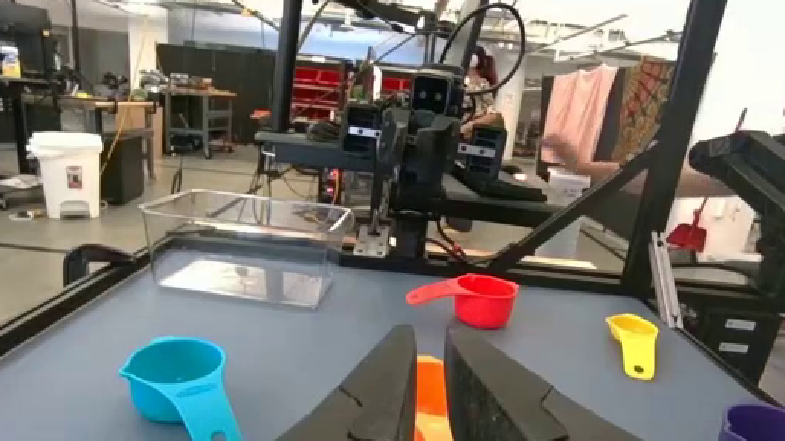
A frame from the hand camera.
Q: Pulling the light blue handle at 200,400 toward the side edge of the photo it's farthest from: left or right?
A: right
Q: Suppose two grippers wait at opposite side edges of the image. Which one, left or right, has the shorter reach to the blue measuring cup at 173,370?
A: left
